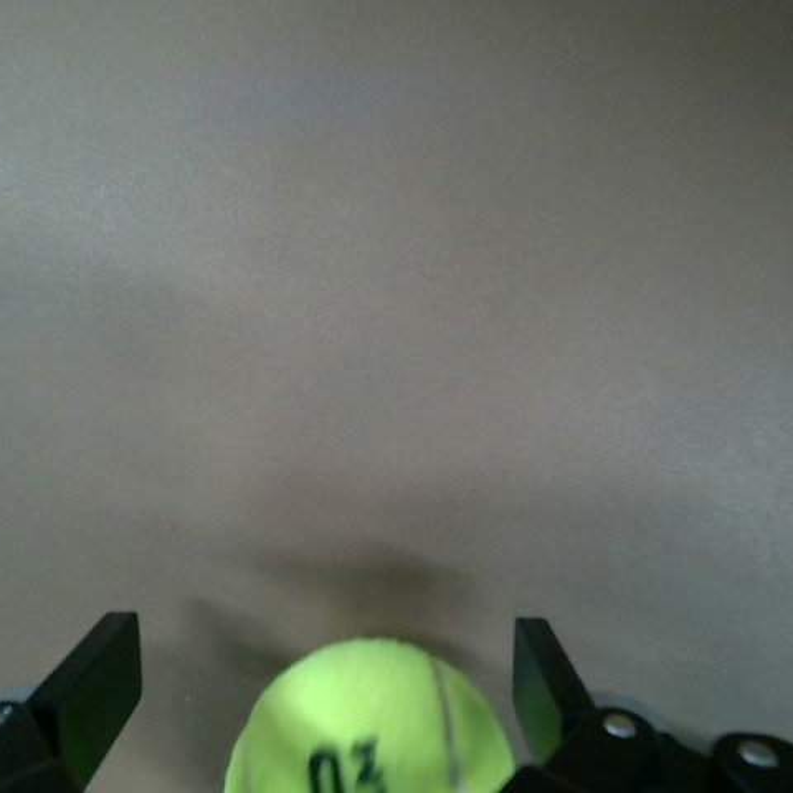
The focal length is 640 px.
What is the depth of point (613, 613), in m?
0.172
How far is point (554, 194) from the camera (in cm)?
17.0
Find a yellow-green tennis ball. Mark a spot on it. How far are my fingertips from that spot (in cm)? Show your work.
Where the fingertips would meet: pixel (332, 632), depth ≈ 16.4 cm
Yellow-green tennis ball: pixel (372, 714), depth ≈ 13.4 cm
Forward = object depth − fingertip depth = 13.4 − 16.4 = -3.0 cm
Right of the fingertips ≈ 1.0 cm
Down from the fingertips ≈ 0.7 cm
Straight-line distance = √(forward² + right² + down²) = √((-3.0)² + 1.0² + 0.7²) = 3.2 cm
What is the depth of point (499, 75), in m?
0.169
